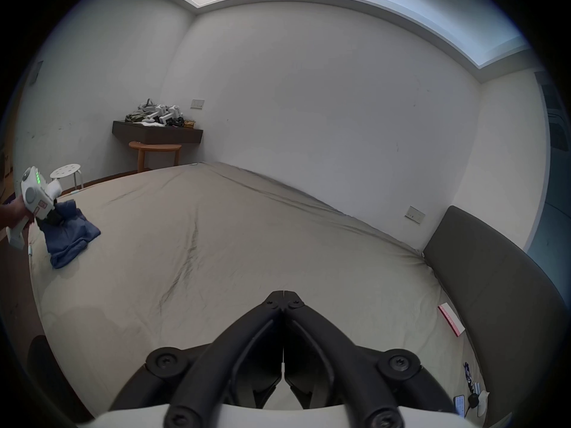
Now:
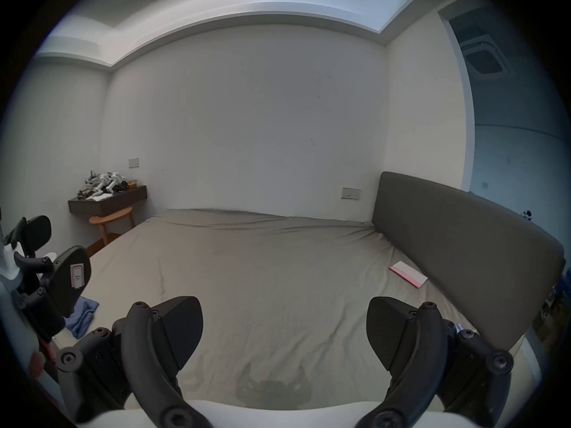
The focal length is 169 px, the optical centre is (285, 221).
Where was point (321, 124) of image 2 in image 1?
[411, 133]
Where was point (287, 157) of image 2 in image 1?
[368, 152]
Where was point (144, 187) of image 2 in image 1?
[200, 131]
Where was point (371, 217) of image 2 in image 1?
[424, 247]
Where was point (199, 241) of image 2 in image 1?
[250, 204]
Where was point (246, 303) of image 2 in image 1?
[303, 301]
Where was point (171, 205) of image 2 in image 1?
[224, 159]
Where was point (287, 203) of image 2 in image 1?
[351, 201]
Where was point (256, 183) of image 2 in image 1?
[326, 167]
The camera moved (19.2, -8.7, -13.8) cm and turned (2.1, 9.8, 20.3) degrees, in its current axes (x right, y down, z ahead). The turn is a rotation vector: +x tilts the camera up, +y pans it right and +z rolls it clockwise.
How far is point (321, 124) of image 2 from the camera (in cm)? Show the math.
Same point in image 1: (411, 133)
Lens distortion: too large to triangulate
Estimated depth ≈ 120.4 cm
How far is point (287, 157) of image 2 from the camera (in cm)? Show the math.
Same point in image 1: (368, 152)
Lens distortion: too large to triangulate
Estimated depth ≈ 129.9 cm
